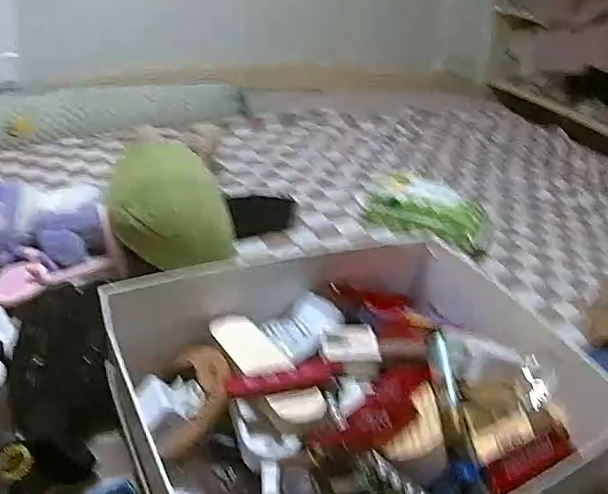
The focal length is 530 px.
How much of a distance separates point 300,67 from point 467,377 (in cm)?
120.0

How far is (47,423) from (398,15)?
1.489 meters

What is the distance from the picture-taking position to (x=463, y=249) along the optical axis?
2.413 ft

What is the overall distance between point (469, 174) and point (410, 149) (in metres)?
0.145

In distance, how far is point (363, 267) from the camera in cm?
47.2

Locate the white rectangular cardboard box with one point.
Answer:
(164,381)

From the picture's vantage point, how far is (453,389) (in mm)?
325

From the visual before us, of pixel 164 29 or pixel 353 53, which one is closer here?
pixel 164 29

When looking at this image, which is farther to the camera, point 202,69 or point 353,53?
point 353,53

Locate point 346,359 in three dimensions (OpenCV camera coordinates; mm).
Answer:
(30, 76, 360)

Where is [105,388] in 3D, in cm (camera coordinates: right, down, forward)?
(-15.4, 10.8, 38.3)

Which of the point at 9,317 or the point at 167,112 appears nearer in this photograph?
the point at 9,317

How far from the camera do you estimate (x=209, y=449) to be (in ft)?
1.097

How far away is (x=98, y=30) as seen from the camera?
1.095m

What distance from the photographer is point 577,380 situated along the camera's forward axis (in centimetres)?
35.6

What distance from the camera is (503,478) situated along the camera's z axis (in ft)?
0.910

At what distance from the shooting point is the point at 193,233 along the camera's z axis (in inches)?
20.25

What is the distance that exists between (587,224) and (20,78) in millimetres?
1213
